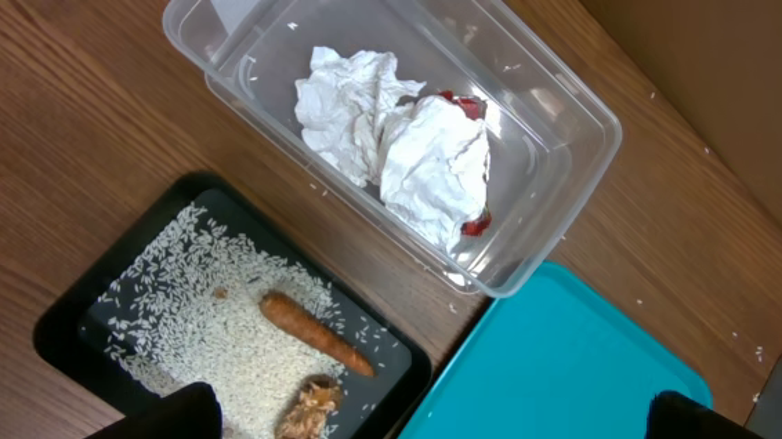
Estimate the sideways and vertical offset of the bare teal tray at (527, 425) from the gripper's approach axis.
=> 9.5 centimeters right, then 29.9 centimeters down
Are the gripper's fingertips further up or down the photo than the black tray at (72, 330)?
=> Down
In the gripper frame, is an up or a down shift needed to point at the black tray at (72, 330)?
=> Down
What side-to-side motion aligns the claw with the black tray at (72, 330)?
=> 29.7 centimeters left
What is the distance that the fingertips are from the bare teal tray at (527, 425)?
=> About 41.3 centimeters
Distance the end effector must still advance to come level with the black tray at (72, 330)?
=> About 22.6 centimeters
